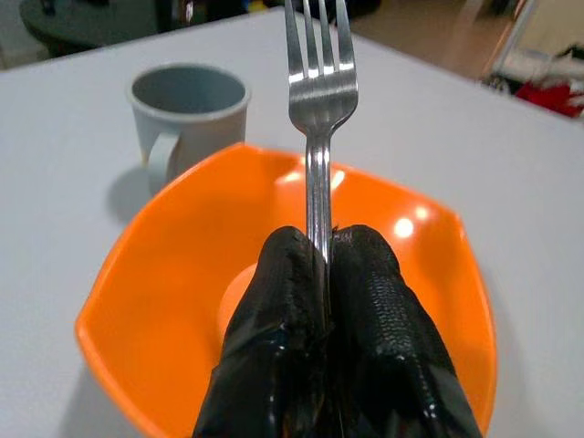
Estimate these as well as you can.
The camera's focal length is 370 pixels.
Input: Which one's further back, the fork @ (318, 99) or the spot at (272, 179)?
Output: The spot at (272, 179).
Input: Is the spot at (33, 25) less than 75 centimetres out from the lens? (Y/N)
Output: N.
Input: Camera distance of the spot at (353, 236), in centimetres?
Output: 8.7 centimetres.
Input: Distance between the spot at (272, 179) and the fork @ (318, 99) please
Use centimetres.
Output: 11.2 centimetres.
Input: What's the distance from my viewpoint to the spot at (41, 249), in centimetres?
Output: 23.0 centimetres.
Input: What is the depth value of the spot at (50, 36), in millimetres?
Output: 960 millimetres.
